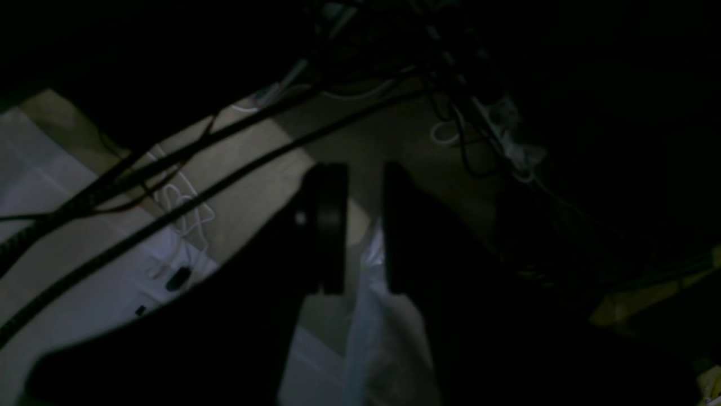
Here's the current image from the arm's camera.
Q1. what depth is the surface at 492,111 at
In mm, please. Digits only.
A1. 473

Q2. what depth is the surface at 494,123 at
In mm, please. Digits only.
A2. 484

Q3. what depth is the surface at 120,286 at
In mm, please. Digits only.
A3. 916

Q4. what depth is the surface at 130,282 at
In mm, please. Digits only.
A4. 928

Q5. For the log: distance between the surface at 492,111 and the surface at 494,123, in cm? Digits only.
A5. 2.1

